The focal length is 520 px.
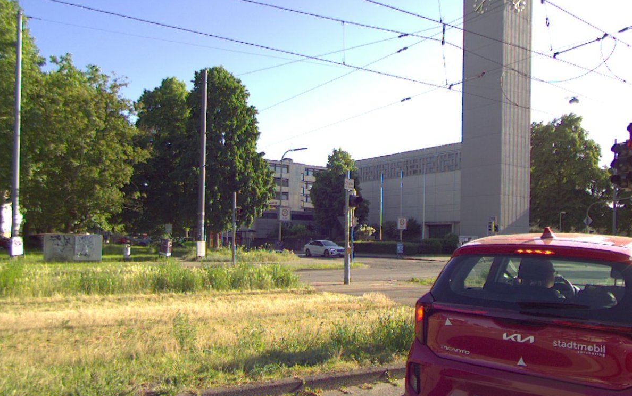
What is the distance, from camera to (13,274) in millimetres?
10467

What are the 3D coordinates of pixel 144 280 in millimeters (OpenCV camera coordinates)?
(-3962, 1824, 11851)

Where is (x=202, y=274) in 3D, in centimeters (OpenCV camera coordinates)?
(-280, 182, 1277)

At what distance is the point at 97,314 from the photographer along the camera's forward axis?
25.8 ft

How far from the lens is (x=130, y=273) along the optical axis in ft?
39.2

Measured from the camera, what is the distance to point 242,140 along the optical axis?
1839 inches

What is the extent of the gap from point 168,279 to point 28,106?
29.2m

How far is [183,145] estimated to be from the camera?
152ft

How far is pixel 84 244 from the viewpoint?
22.6 metres

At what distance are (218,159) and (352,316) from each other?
4175 centimetres

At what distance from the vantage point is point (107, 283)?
37.6 feet

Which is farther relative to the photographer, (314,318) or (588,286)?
(314,318)

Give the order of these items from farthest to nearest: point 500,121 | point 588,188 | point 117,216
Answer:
point 588,188
point 500,121
point 117,216

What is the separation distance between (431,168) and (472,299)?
3094 inches

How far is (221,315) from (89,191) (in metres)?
23.9

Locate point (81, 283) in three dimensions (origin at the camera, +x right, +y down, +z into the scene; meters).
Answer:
(-5.14, 1.80, 11.20)

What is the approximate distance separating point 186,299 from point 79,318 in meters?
2.57

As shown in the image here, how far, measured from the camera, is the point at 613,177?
9.67 m

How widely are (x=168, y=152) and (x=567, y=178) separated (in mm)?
47791

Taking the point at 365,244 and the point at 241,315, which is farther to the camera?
the point at 365,244

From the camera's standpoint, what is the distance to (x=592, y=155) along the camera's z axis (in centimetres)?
6570

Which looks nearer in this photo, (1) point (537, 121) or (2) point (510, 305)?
(2) point (510, 305)

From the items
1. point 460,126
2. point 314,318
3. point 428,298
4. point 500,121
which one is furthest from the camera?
point 460,126
